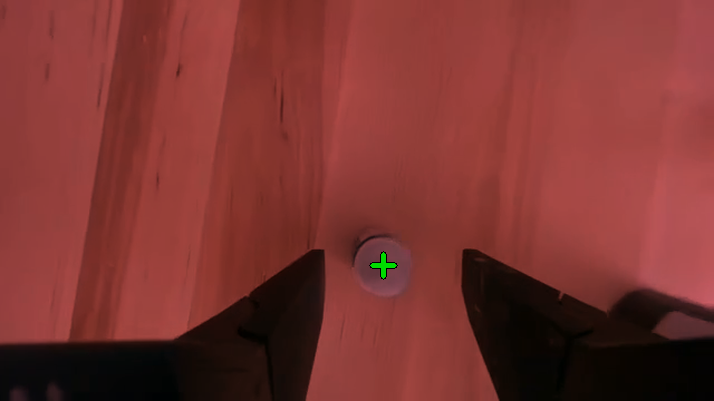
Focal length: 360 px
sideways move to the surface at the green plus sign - 4 millimeters left
